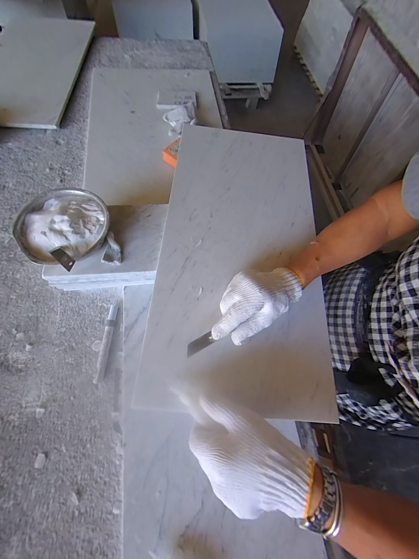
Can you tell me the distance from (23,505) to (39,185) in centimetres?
63.5

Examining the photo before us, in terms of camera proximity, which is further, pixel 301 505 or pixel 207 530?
pixel 207 530

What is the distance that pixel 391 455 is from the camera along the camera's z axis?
1.614ft

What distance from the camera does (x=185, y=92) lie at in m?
0.675

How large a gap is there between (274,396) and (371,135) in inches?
60.30

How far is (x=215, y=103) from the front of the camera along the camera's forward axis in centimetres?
69.7

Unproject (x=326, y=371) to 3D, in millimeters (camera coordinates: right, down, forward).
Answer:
(185, 145, 328)

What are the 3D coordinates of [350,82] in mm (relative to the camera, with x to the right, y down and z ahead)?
(837, -1172, 1237)

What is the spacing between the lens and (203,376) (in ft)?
1.014

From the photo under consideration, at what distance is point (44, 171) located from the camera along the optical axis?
54.4 centimetres

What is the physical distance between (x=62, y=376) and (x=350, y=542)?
17.79 inches

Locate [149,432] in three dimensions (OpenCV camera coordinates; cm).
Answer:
(-10.2, 25.9, 35.4)

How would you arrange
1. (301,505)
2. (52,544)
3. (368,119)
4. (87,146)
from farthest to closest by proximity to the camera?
(368,119), (87,146), (52,544), (301,505)

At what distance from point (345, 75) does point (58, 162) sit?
177.5 cm

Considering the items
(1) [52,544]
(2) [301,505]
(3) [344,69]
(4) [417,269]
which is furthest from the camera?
(3) [344,69]

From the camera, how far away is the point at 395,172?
1.058 m

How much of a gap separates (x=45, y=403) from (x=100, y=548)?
230 millimetres

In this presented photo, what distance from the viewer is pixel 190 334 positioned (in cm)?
33.4

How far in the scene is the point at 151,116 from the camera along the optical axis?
2.108 ft

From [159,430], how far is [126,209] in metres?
0.413

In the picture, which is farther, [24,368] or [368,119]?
[368,119]

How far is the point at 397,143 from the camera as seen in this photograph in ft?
3.340

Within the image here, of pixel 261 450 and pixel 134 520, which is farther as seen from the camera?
pixel 134 520
